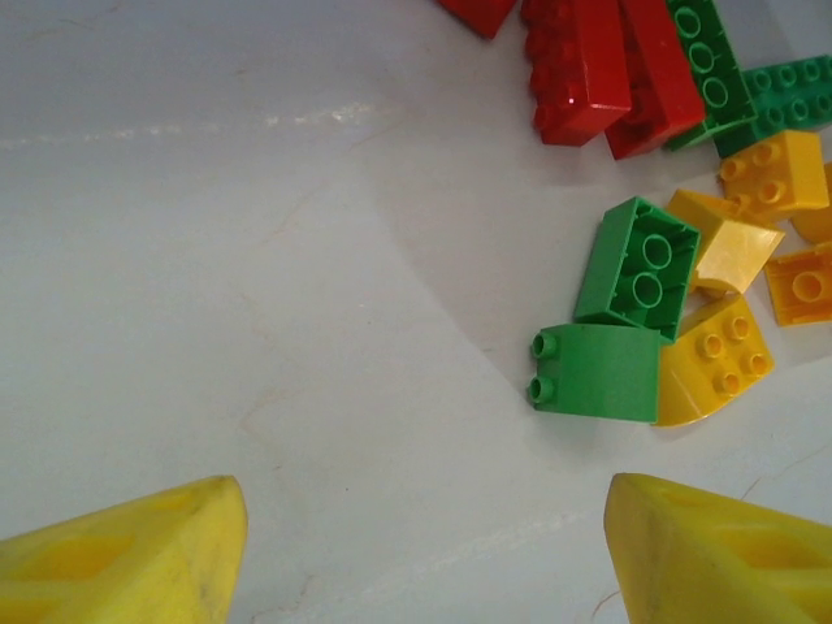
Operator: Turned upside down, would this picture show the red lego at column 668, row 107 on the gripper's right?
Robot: no
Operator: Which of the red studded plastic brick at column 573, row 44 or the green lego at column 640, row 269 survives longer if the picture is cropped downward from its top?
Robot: the green lego
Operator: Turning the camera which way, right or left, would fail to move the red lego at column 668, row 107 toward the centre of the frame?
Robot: left
